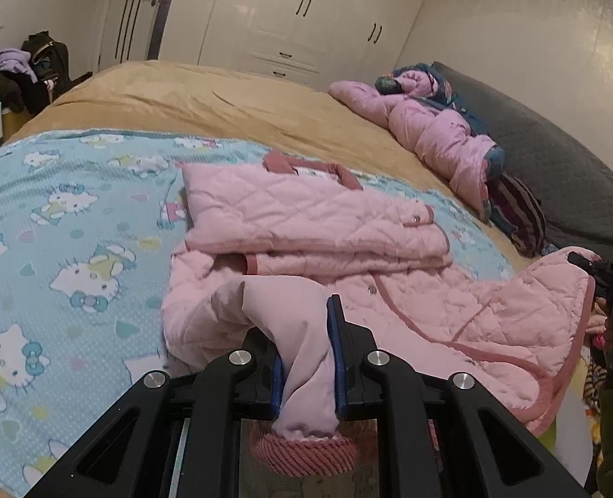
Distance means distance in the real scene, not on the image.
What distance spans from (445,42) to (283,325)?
2923 mm

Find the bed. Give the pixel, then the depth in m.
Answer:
(181,98), 0.795 m

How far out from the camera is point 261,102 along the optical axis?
1.030 m

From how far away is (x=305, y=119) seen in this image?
1.014 metres

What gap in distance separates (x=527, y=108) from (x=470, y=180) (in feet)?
3.686

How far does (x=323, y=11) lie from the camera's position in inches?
75.16

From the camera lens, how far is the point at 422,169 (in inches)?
42.71

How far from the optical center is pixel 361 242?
1.295 ft

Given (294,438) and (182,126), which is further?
(182,126)

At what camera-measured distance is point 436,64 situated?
70.90 inches

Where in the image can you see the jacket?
[321,239]

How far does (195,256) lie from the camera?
318 millimetres

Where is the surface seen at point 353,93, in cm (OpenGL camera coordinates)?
(28.7, 94.8, -149.5)

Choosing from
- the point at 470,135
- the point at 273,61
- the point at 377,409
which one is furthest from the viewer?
the point at 273,61

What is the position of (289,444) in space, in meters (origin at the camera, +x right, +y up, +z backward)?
(-0.005, -0.057, -0.067)

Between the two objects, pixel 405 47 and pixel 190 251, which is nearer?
pixel 190 251

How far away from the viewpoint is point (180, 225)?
39.1cm

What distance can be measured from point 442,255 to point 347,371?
463 millimetres

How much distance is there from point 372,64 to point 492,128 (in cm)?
167.8
